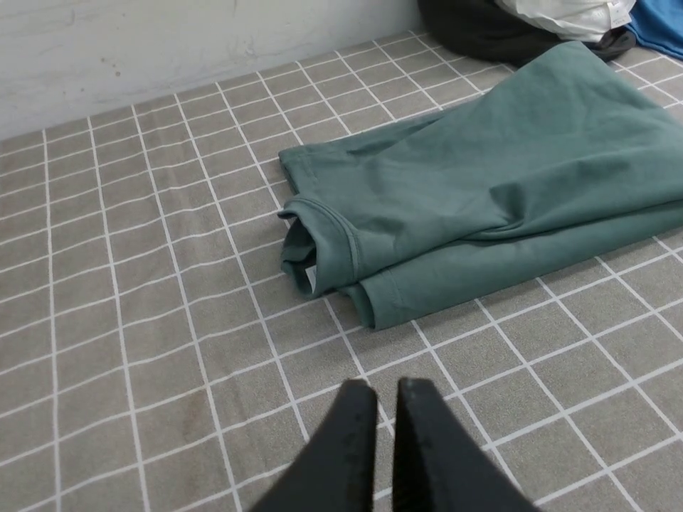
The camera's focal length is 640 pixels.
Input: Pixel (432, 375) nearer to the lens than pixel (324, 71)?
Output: Yes
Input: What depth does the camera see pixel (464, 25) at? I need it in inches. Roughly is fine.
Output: 27
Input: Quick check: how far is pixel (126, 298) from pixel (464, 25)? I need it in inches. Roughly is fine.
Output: 18
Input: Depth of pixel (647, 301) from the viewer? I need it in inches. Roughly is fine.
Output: 17
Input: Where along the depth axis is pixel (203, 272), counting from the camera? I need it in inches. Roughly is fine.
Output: 20
